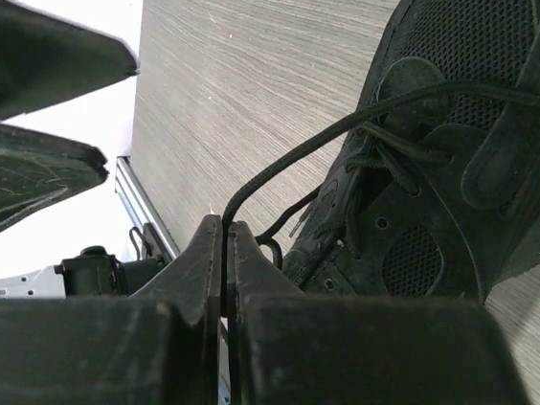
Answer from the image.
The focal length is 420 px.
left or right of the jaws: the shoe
Right
